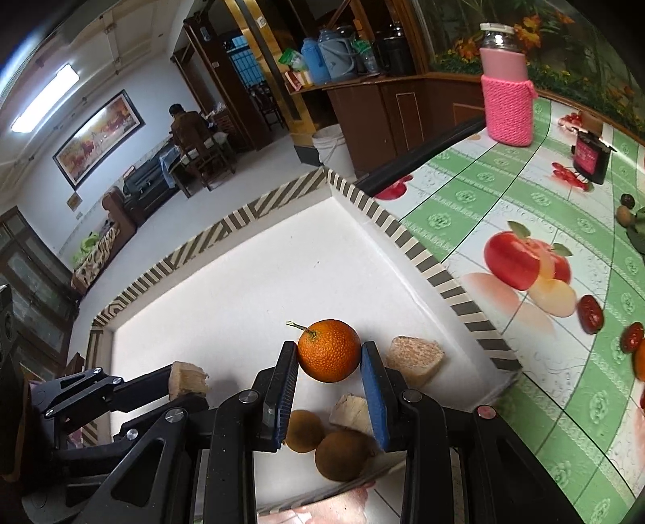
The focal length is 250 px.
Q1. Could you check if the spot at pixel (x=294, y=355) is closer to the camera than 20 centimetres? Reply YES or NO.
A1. YES

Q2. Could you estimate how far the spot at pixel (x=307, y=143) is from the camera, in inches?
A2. 75.1 inches

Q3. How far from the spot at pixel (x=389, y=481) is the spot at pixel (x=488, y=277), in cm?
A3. 14.7 centimetres

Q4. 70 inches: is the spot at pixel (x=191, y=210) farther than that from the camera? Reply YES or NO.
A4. YES

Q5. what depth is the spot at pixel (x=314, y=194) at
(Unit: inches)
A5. 9.0 inches

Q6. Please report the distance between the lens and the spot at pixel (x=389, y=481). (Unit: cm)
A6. 9.9 centimetres

